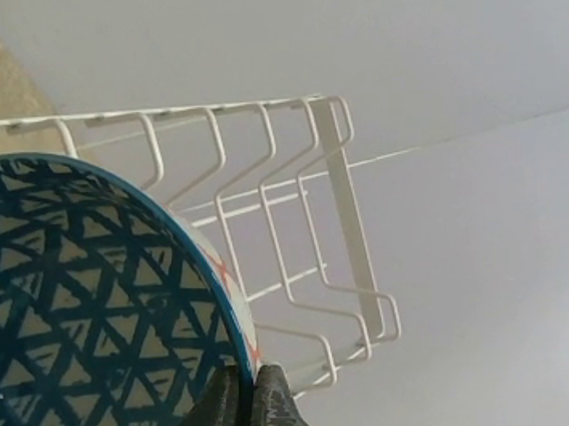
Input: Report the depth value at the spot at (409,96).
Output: About 27 inches.
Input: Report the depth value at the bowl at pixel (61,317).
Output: About 7 inches.
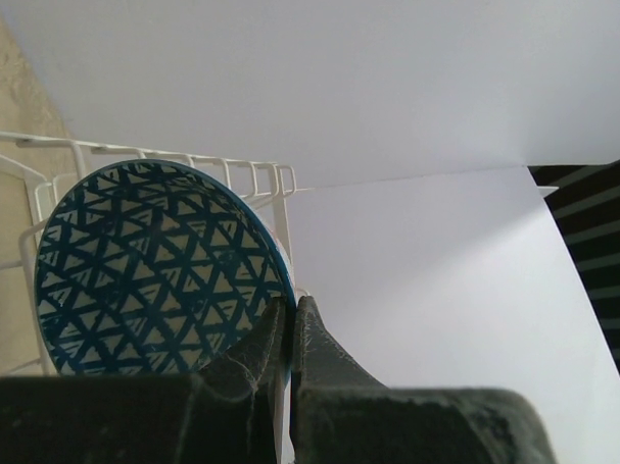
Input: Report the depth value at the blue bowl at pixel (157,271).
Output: About 7 inches.
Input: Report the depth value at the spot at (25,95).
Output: About 13 inches.
